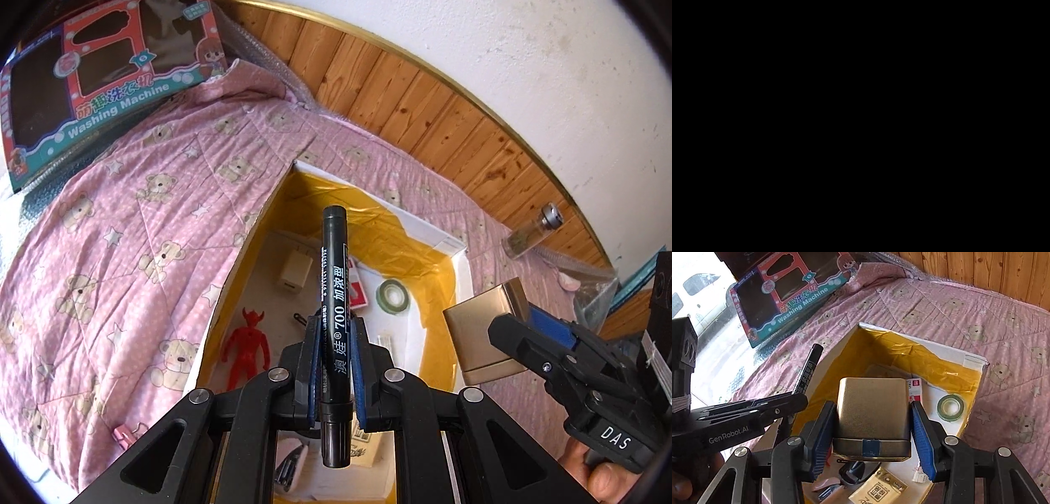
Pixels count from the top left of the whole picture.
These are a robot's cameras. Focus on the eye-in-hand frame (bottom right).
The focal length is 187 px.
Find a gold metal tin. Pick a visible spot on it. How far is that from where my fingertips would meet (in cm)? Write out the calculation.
Where the fingertips would meet: pixel (873, 408), depth ≈ 12.9 cm
Gold metal tin: pixel (872, 409), depth ≈ 11.0 cm
Ahead = object depth - fingertip depth = 11.0 - 12.9 = -1.9 cm
Right of the fingertips ≈ -0.1 cm
Down from the fingertips ≈ -0.5 cm
Straight-line distance = √(ahead² + right² + down²) = √((-1.9)² + (-0.1)² + (-0.5)²) = 2.0 cm
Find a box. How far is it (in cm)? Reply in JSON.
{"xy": [973, 360], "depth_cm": 22.4}
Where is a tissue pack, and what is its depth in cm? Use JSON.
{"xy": [877, 492], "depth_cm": 21.9}
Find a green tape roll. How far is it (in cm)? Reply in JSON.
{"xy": [950, 405], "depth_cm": 30.2}
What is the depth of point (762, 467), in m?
0.06
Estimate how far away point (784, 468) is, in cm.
5.9
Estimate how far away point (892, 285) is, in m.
0.61
